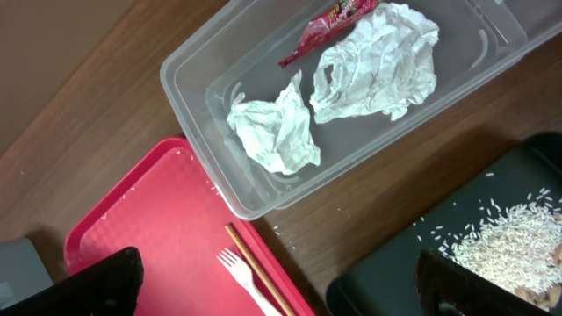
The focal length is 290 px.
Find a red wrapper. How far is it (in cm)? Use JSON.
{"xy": [327, 25], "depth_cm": 31.6}
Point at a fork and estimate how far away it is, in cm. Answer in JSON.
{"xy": [234, 264], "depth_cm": 36.5}
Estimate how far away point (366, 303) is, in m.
0.315
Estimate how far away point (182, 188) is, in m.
0.394
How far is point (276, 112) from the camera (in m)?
0.332
